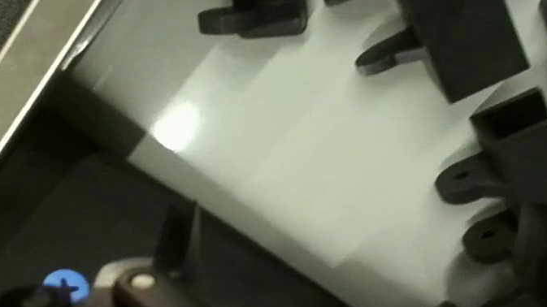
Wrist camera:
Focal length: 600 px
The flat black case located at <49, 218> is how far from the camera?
About 10.5 in
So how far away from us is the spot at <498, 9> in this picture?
About 8.6 in
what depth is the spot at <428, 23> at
About 8.7 in
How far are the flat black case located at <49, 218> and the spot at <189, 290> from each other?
About 6.8 in
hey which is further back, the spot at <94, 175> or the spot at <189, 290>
The spot at <94, 175>
